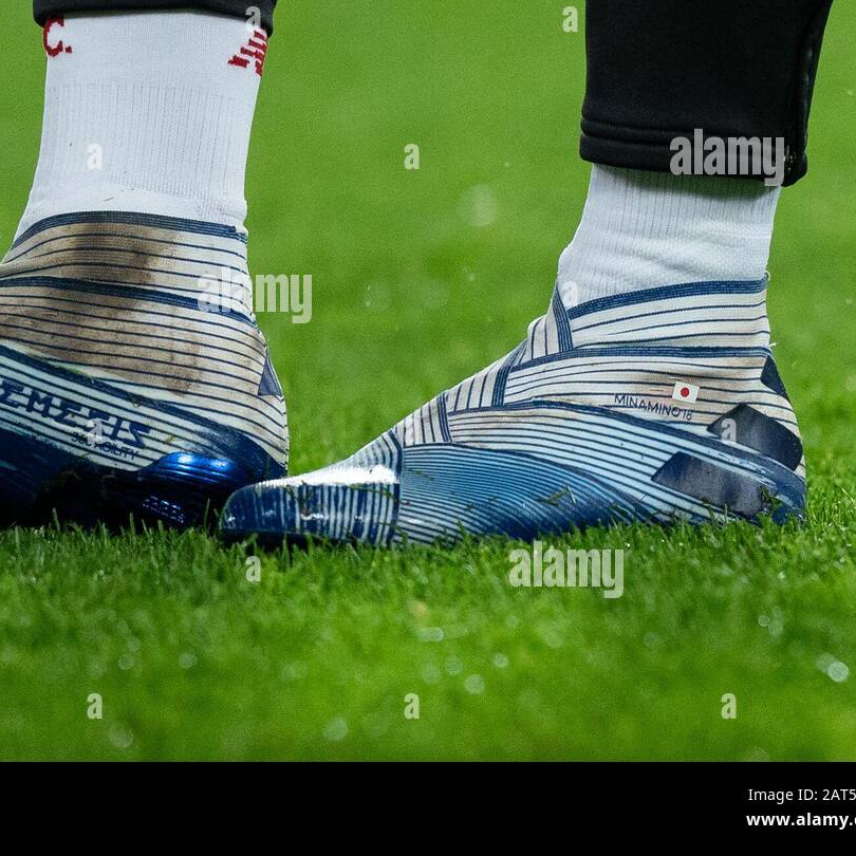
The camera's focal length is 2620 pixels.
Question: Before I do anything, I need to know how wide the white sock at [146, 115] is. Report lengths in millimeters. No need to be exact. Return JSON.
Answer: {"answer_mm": 92}

